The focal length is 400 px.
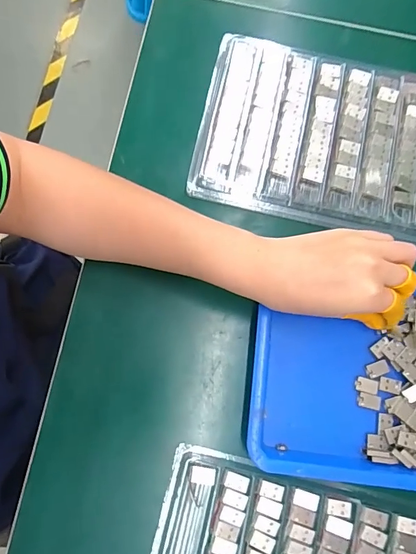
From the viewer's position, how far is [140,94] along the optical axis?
40.3cm

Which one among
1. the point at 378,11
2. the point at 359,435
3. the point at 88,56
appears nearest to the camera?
the point at 359,435

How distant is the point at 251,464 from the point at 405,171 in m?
0.29

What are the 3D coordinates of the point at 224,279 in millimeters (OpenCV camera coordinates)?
(11, 3, 305)

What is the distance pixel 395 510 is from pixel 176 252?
10.58 inches

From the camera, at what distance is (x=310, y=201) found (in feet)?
1.23

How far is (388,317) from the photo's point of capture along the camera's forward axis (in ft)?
1.07

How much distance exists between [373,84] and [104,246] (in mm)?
297

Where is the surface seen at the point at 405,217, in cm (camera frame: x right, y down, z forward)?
(17.5, -5.1, 37.5)

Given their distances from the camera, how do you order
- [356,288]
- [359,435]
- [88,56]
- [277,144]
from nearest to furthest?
1. [356,288]
2. [359,435]
3. [277,144]
4. [88,56]

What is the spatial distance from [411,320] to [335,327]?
0.222 ft

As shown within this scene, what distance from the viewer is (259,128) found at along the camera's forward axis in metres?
0.38

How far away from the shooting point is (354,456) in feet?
1.05

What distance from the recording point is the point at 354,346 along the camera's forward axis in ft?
1.13

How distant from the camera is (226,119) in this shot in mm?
380

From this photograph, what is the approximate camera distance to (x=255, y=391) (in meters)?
0.31

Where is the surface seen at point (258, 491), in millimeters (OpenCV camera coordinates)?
(40, 172, 307)

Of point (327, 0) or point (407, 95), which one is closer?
point (407, 95)

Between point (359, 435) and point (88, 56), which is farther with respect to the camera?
point (88, 56)

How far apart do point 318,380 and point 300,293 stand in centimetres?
9.3

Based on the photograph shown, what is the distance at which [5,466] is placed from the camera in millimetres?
274

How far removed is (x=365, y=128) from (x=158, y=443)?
34.0cm
